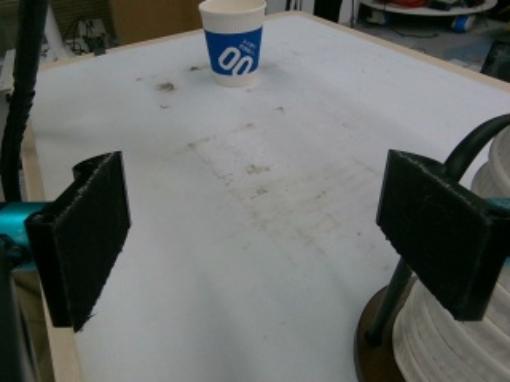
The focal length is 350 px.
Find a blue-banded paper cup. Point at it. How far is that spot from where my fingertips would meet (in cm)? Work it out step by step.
Where the fingertips would meet: at (253, 210), depth ≈ 11.2 cm
Blue-banded paper cup: at (231, 18), depth ≈ 38.8 cm
Forward = object depth - fingertip depth = 38.8 - 11.2 = 27.6 cm
Right of the fingertips ≈ -0.2 cm
Down from the fingertips ≈ -20.0 cm
Straight-line distance = sqrt(forward^2 + right^2 + down^2) = sqrt(27.6^2 + (-0.2)^2 + (-20.0)^2) = 34.1 cm
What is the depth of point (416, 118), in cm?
36.9
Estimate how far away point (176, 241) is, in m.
0.255
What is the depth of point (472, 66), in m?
2.086
